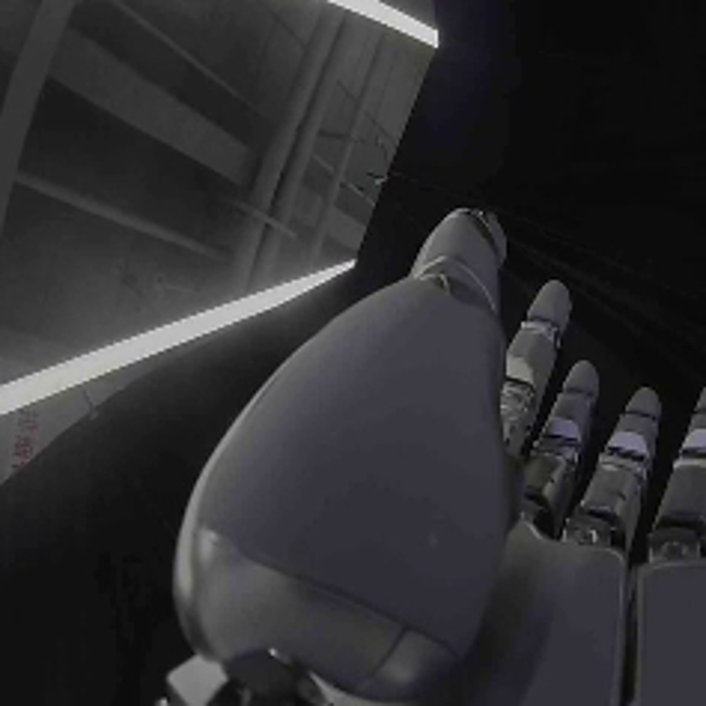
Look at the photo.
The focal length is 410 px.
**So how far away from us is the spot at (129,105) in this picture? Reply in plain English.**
Its depth is about 179 cm.

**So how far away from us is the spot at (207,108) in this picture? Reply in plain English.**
Its depth is about 212 cm.

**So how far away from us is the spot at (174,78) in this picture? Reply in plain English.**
Its depth is about 194 cm.

